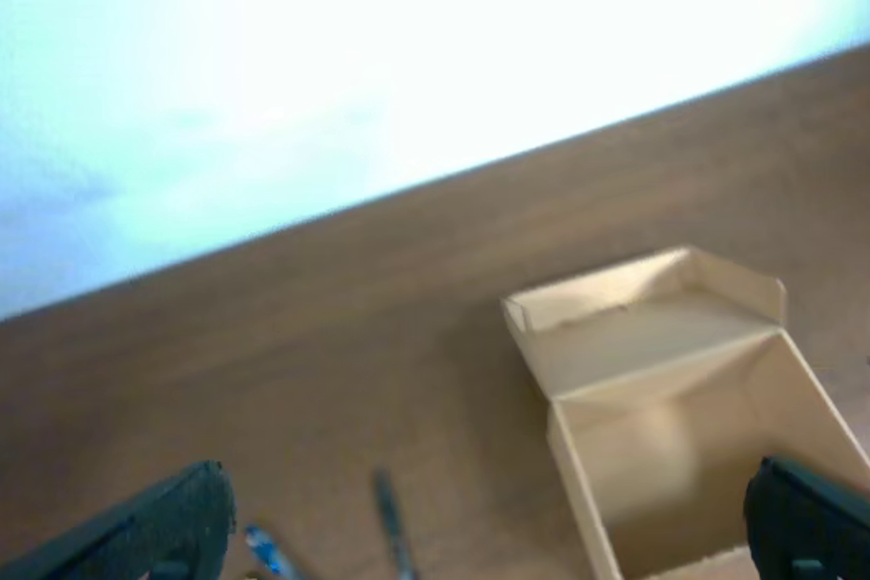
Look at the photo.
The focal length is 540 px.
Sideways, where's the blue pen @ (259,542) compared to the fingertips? Left 0.203m
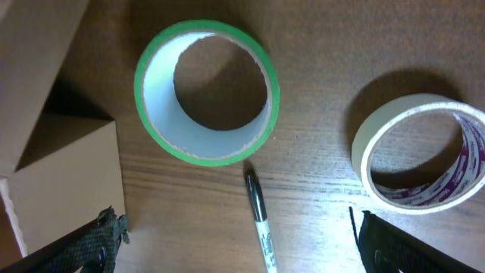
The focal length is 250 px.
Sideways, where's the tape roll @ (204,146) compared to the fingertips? Left 0.026m
